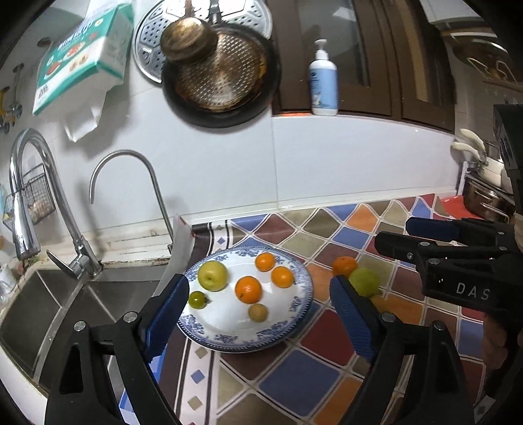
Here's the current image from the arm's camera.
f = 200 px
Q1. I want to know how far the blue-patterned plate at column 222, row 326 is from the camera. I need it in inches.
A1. It's 9.6 in away.

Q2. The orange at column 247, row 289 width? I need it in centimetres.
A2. I'd put it at 3.9 cm.

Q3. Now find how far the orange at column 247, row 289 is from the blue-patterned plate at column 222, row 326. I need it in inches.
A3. I'd say 2.5 in.

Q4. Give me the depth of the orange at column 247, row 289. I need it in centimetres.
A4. Depth: 26.6 cm.

